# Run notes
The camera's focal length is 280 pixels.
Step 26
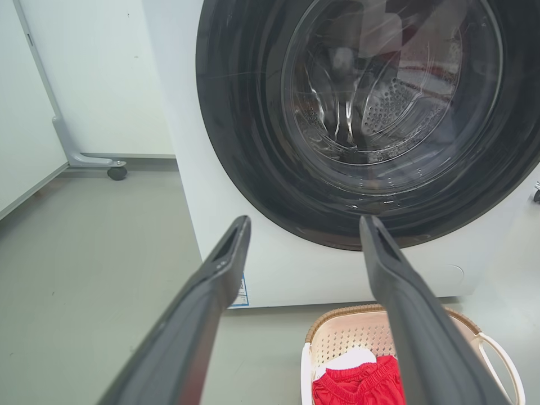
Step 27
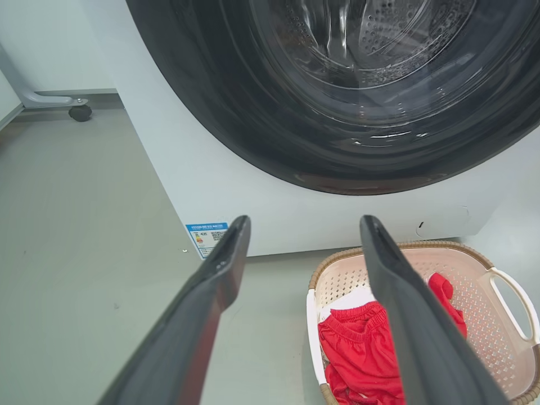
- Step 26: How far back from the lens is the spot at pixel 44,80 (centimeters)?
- 112.2 cm
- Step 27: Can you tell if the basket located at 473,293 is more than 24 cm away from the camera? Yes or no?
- yes
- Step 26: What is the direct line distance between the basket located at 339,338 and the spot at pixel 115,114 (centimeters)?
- 118.9 cm
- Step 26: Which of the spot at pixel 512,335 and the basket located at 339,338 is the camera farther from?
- the spot at pixel 512,335
